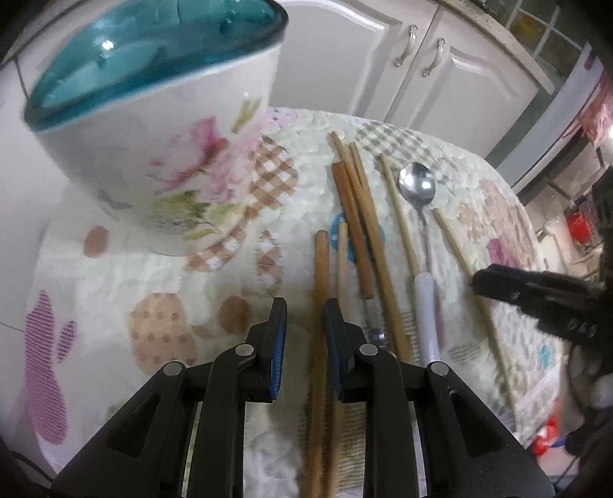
d(the spot at pixel column 262, row 84, the white handle at column 425, row 313): 16 centimetres
farther one between the spot at pixel column 450, row 91 and the spot at pixel column 224, row 176: the spot at pixel column 450, row 91
the spot at pixel column 190, row 364 / the spot at pixel column 162, row 350 distance: 2 centimetres
the spot at pixel column 479, row 315 to the spot at pixel column 224, row 176 dist: 21 centimetres
the white handle at column 425, row 313 distance to camera: 14 centimetres
the spot at pixel column 262, row 84-the spot at pixel column 497, row 164 closer to camera: the spot at pixel column 262, row 84
depth to the spot at pixel column 479, row 315: 15 centimetres
